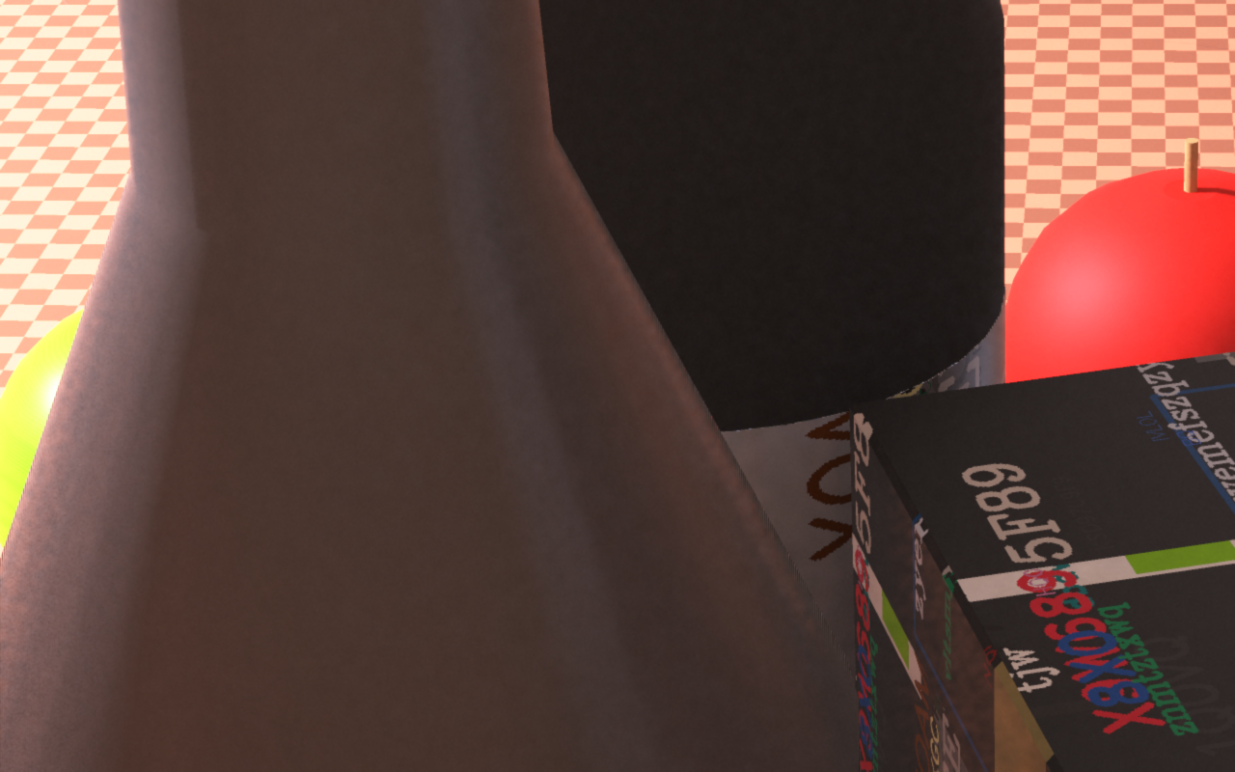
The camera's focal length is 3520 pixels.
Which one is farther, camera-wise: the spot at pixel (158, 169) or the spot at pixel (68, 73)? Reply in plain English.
Between the spot at pixel (68, 73) and the spot at pixel (158, 169), the one that lies farther from the camera is the spot at pixel (68, 73).
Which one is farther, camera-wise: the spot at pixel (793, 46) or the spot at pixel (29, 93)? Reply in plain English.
Between the spot at pixel (29, 93) and the spot at pixel (793, 46), the one that lies farther from the camera is the spot at pixel (29, 93).
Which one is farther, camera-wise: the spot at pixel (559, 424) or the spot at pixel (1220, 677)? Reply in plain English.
Between the spot at pixel (1220, 677) and the spot at pixel (559, 424), the one that lies farther from the camera is the spot at pixel (1220, 677).
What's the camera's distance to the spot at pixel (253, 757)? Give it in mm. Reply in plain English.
The distance between the lens and the spot at pixel (253, 757) is 256 millimetres.
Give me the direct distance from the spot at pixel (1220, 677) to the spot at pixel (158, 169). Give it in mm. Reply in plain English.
The spot at pixel (158, 169) lies at a distance from the spot at pixel (1220, 677) of about 129 millimetres.
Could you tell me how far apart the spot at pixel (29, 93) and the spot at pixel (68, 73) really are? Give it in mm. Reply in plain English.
distance from the spot at pixel (29, 93) to the spot at pixel (68, 73) is roughly 15 millimetres
